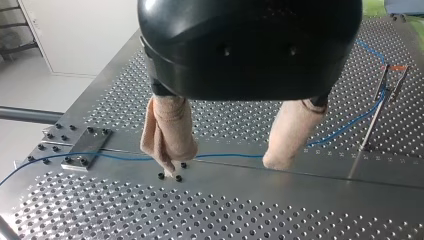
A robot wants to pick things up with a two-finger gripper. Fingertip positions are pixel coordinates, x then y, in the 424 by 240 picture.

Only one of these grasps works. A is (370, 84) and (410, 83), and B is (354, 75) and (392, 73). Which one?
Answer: A

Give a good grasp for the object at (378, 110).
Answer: [[372, 79], [409, 89]]

